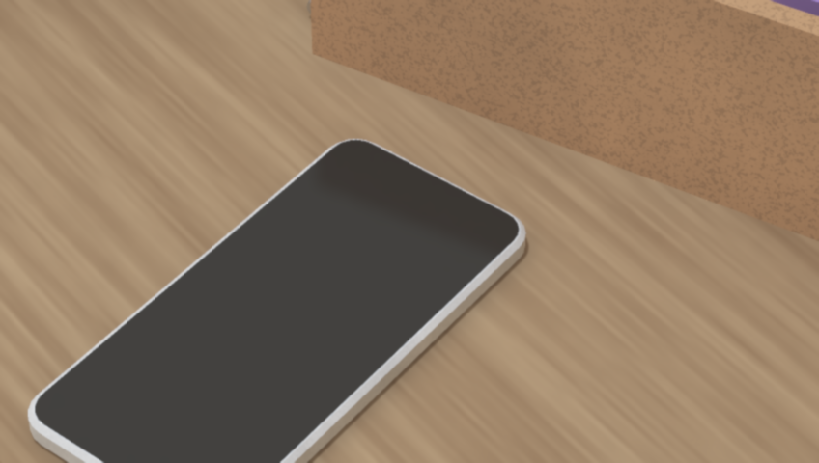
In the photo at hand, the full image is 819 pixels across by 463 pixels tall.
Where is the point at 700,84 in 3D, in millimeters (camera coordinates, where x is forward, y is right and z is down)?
(678, 85, -43)

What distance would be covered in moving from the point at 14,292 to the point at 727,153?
0.214 metres

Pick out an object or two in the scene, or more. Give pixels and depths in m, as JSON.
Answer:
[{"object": "phone", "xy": [285, 320], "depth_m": 0.658}]

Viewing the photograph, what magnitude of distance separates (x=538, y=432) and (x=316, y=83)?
16.2cm

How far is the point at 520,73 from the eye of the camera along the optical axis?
713 millimetres

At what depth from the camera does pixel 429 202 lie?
0.693 m

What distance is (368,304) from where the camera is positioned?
2.173 ft

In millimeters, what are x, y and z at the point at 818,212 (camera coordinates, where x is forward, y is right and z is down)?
(686, 121, -6)

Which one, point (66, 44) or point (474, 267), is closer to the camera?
point (474, 267)

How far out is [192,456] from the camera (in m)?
0.622

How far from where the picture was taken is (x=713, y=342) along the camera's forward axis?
663 mm

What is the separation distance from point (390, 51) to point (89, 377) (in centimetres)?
15.9

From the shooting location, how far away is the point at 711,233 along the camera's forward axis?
695 millimetres

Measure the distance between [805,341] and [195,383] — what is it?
0.571 feet

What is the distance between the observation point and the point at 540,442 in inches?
25.05

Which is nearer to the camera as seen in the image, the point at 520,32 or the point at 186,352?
the point at 186,352

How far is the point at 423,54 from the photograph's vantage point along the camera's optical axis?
72.9 centimetres
